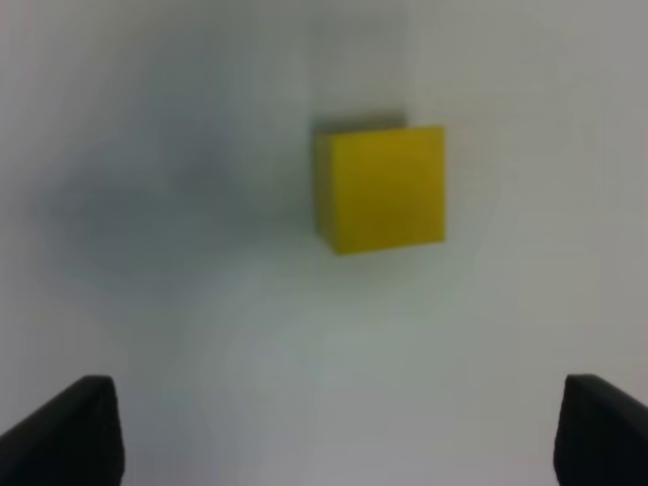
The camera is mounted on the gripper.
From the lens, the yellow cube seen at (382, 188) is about 8 in away.
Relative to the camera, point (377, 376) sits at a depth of 9 in.
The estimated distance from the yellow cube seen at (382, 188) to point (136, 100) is 3 in.
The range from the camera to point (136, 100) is 8 in.
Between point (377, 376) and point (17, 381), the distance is 5 in.
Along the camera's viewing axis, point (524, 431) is 10 in out.
